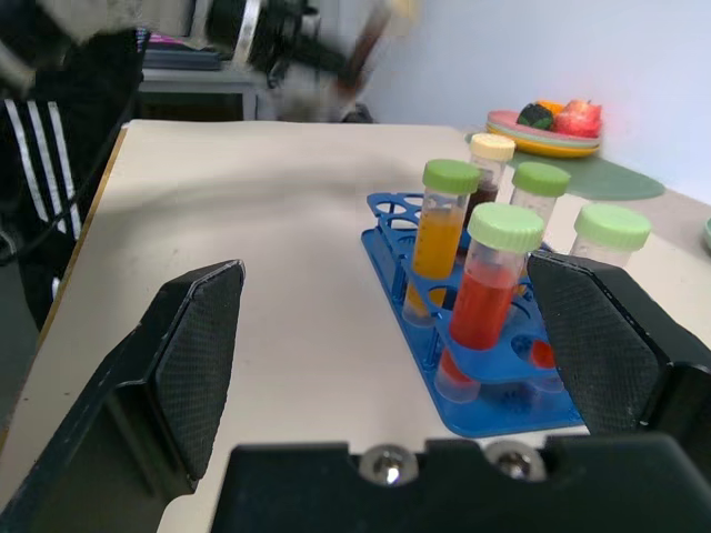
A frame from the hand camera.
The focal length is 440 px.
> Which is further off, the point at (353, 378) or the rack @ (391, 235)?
the rack @ (391, 235)
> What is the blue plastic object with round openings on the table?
It is a rack for holding tubes.
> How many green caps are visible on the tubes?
Four green caps
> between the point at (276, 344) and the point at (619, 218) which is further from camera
the point at (276, 344)
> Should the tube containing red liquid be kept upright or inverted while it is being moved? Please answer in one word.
Upright
